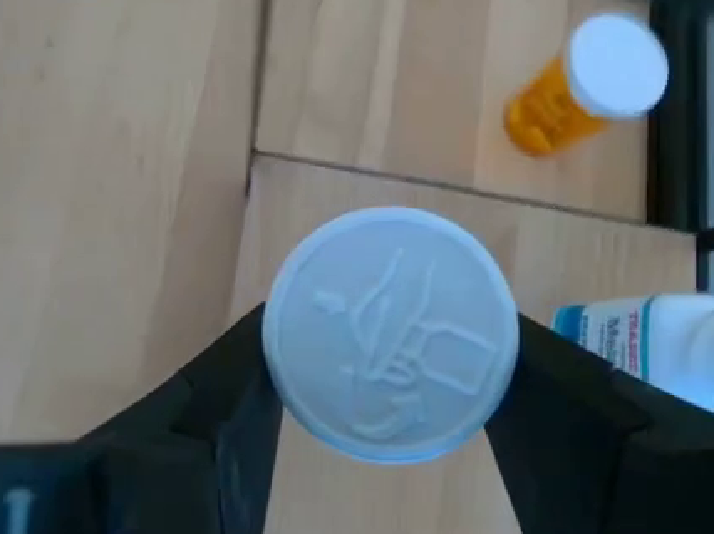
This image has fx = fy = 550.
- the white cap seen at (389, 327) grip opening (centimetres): 3.7
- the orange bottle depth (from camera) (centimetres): 22.3
